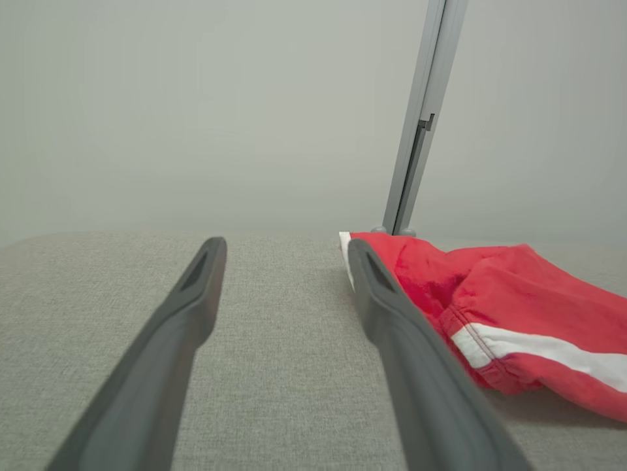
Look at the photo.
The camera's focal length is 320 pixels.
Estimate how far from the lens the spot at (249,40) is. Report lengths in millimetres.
558 mm

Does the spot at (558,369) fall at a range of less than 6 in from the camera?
Nope

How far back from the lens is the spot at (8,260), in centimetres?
33.7 cm

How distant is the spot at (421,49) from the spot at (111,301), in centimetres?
64.2 cm

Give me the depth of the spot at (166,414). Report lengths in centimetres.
6.0 cm

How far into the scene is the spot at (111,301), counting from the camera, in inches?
11.1 in

